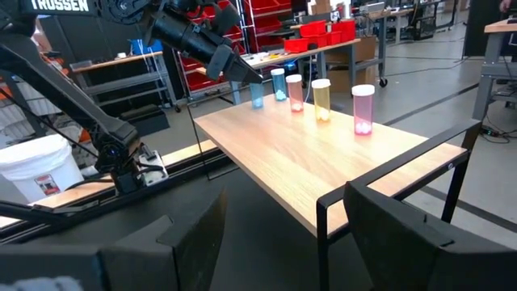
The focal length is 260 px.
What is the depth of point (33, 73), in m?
0.459
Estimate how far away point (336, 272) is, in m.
0.332
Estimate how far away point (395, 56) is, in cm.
496.9
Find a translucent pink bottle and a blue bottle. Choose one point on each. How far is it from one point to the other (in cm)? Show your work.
Translucent pink bottle: pixel (363, 91), depth ~ 32.3 cm
Blue bottle: pixel (279, 72), depth ~ 52.1 cm
Gap in the image plane ~ 12.1 cm
Depth gap = 52.1 - 32.3 = 19.8 cm
Total distance = sqrt(gap in the image plane**2 + depth gap**2) = sqrt(12.1**2 + 19.8**2) = 23.2 cm
